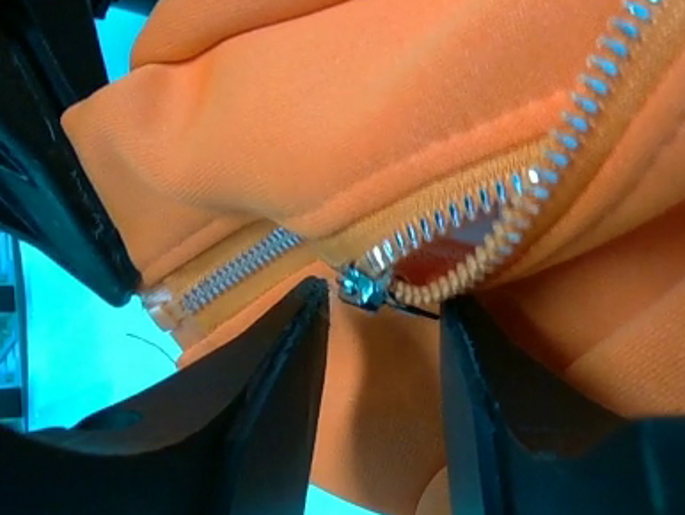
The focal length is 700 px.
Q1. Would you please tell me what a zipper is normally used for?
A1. It is normally used to fasten and unfasten two edges of fabric, such as on clothing or bags.

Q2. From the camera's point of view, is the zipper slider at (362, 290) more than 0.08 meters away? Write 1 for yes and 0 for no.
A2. 1

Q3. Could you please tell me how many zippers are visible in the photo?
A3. One zipper.

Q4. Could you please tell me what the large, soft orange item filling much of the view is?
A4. It is a piece of orange fabric, possibly part of a garment.

